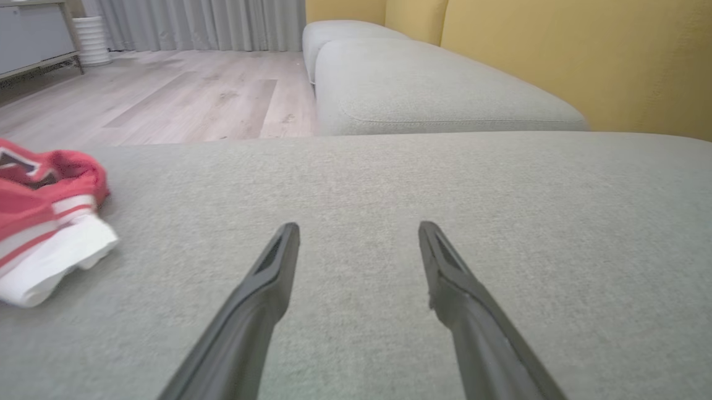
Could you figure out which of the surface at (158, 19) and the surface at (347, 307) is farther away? surface at (158, 19)
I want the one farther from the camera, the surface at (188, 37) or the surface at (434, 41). surface at (188, 37)
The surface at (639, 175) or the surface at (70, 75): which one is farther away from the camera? surface at (70, 75)
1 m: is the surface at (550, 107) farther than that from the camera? no
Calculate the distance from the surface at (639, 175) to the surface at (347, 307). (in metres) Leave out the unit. 0.33
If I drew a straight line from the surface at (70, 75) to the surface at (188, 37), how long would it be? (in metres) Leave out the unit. 1.27
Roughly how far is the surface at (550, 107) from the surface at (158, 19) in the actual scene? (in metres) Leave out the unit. 3.75
